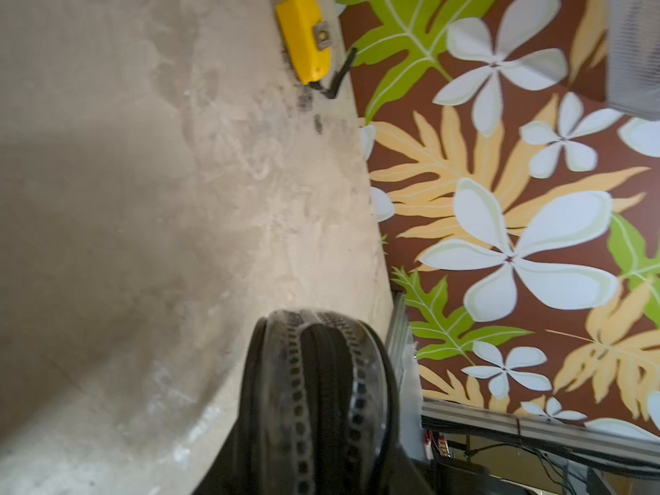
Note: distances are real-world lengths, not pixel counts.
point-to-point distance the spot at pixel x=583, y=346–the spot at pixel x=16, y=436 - 0.675 m
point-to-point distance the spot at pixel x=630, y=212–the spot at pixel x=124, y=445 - 0.570 m
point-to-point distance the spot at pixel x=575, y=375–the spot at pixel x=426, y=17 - 0.605 m
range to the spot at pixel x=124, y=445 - 0.106 m
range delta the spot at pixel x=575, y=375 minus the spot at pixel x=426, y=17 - 0.149 m
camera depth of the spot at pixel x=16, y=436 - 0.078 m
